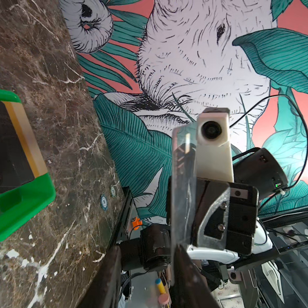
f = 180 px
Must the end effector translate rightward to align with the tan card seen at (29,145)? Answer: No
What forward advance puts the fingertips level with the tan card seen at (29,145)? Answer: 13.1 centimeters
